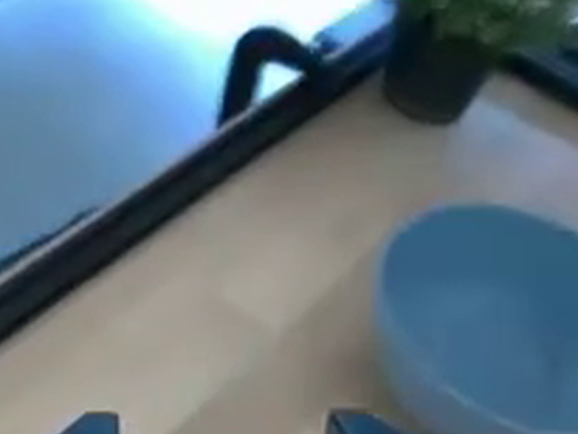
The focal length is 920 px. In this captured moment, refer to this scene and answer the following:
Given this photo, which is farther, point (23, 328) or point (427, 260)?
point (427, 260)

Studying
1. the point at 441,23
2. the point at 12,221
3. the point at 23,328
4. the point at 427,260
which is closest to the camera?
the point at 23,328

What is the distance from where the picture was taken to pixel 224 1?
2412mm

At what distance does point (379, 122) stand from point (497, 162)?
3.39 inches

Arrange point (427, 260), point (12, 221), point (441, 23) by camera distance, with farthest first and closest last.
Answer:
point (12, 221) → point (441, 23) → point (427, 260)

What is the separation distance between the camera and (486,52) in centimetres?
63.6

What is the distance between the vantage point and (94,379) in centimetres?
46.8

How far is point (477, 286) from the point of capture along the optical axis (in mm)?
539

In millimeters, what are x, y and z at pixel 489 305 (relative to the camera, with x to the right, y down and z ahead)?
(110, 52, 541)

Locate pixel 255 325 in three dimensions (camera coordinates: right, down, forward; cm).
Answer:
(-2.1, 6.2, 51.9)

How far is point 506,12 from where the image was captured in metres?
0.56

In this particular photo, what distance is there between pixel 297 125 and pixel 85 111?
141.7cm

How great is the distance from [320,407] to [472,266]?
120 millimetres

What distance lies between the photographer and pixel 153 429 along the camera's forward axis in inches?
17.94

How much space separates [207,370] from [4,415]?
0.368 feet

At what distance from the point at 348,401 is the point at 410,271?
78 millimetres

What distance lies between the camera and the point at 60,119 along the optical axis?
1.95m

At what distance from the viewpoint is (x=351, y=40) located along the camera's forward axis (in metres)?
0.70

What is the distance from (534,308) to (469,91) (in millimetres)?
192

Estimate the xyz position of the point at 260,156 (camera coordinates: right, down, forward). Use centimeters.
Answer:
(-2.2, -4.0, 62.5)

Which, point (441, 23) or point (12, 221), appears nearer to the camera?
point (441, 23)

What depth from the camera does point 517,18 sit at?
1.851 feet

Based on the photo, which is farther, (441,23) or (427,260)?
(441,23)
